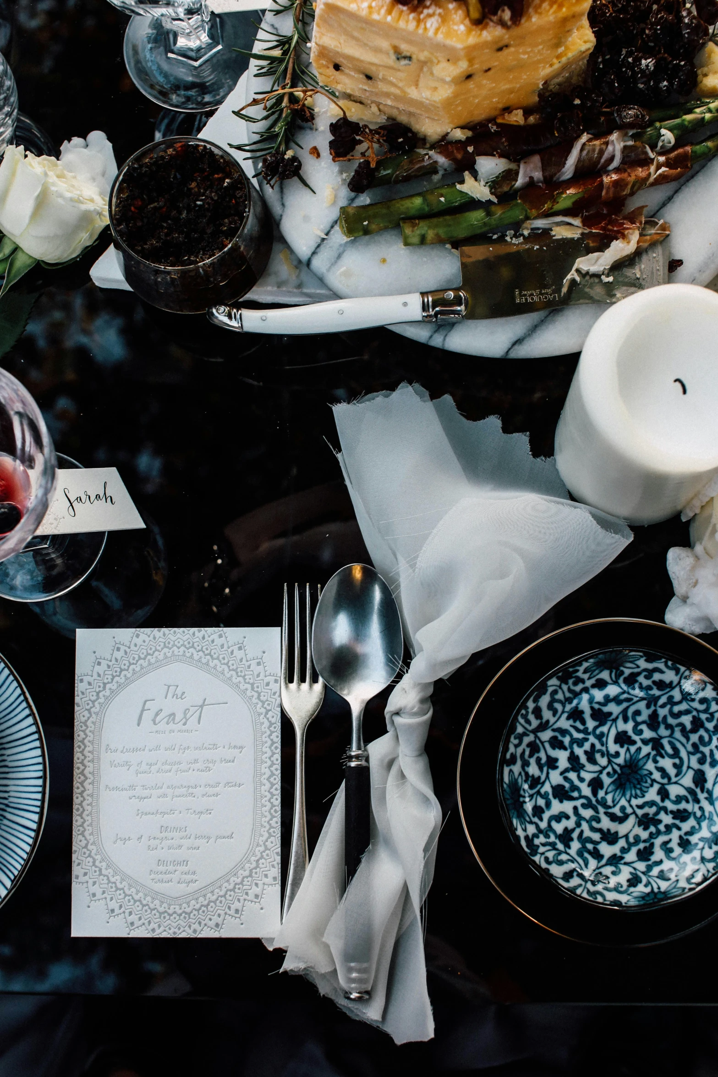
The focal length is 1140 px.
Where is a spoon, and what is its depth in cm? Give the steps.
Position in the image: (358, 678)
Edge pixels: (358, 564), (358, 997)
Span in the image = 997 − 564 = 433 px
Real span ≈ 21.9 cm
Distance from the camera = focal length × real span ÷ span in the image = 1140 × 21.9 ÷ 433 = 57.7 cm
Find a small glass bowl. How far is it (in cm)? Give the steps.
Position in the image: (212, 271)
Edge pixels: (169, 309), (240, 169)
Span in the image = √((240 − 169)² + (309 − 169)²) = 157 px
Real span ≈ 7.7 cm
Distance from the camera = focal length × real span ÷ span in the image = 1140 × 7.7 ÷ 157 = 55.9 cm
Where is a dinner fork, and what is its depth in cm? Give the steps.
Position in the image: (300, 716)
Edge pixels: (284, 917), (297, 584)
Span in the image = √((297 − 284)² + (917 − 584)²) = 333 px
Real span ≈ 16.9 cm
Distance from the camera = focal length × real span ÷ span in the image = 1140 × 16.9 ÷ 333 = 57.9 cm
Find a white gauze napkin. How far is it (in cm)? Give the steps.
Position in the image: (452, 605)
Edge pixels: (355, 1014), (485, 422)
Span in the image = √((485 − 355)² + (1014 − 422)²) = 606 px
Real span ≈ 29.6 cm
Distance from the camera = focal length × real span ÷ span in the image = 1140 × 29.6 ÷ 606 = 55.7 cm
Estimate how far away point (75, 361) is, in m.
0.62
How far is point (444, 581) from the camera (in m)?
0.56
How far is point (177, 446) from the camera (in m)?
0.61
